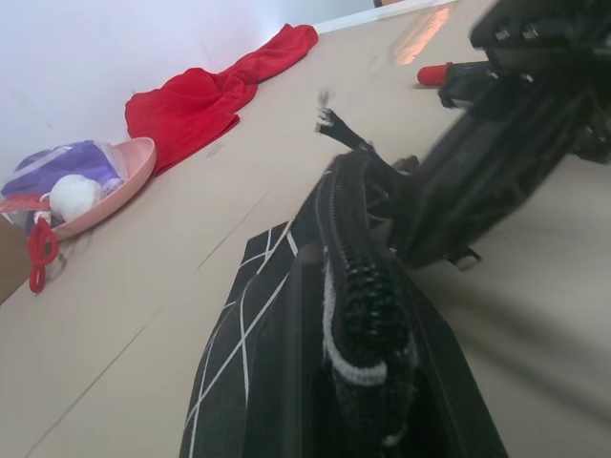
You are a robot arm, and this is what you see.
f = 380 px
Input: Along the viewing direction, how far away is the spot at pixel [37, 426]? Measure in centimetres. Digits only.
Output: 21.6
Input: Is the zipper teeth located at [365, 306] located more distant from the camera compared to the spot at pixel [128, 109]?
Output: no
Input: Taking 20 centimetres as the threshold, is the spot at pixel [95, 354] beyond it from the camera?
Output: yes
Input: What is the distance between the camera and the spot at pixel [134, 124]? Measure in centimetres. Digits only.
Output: 53.6
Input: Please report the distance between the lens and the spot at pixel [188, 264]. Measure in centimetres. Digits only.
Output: 28.4
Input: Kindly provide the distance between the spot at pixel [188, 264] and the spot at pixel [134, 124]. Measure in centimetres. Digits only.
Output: 34.5
